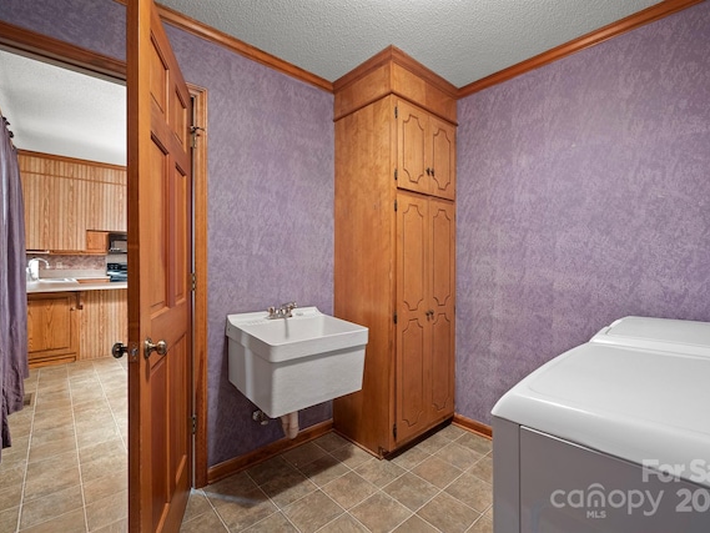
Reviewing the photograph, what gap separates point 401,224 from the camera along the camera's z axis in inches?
81.5

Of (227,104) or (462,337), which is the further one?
(462,337)

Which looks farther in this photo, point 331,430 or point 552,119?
point 331,430

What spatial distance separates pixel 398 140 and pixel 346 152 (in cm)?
44

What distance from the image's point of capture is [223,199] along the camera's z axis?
1926 millimetres

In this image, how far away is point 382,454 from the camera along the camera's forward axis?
2.05 meters

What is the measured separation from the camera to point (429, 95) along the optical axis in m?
2.22

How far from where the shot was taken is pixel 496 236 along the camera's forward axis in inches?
87.3

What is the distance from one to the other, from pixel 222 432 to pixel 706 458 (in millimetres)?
2069

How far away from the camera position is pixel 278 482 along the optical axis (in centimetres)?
187

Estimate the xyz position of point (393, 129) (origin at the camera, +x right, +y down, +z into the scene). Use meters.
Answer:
(0.24, -0.84, 2.01)

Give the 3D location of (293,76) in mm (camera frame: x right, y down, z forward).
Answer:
(-396, -1249, 2198)

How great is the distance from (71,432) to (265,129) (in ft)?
8.53

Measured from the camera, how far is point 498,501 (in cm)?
67

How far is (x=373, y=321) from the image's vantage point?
2.13 metres

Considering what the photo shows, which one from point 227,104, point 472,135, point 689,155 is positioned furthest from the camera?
point 472,135

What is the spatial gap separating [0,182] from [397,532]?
302 centimetres

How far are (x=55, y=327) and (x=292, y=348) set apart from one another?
3916 mm

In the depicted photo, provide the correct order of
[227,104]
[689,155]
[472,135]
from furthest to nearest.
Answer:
[472,135] → [227,104] → [689,155]

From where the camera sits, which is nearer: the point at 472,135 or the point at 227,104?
the point at 227,104

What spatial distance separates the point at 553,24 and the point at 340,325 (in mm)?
2080

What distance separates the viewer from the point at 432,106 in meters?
2.24

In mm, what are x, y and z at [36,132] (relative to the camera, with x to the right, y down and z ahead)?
(-3338, -1408, 3664)
